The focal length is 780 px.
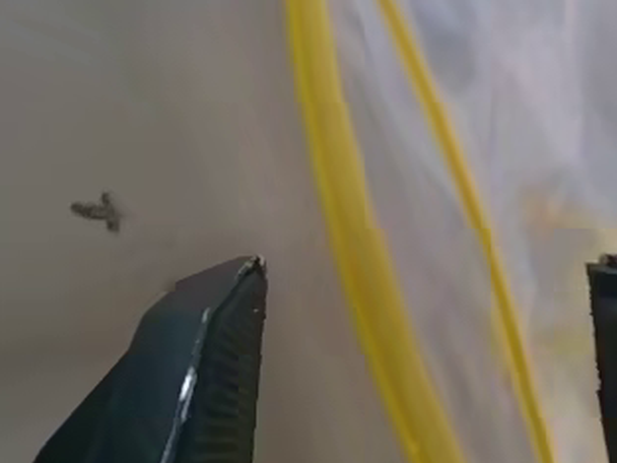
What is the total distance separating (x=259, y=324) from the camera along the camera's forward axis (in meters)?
0.101

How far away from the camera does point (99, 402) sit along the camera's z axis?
70 millimetres

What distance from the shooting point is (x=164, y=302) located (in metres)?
0.083

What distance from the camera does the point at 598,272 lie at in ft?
0.309
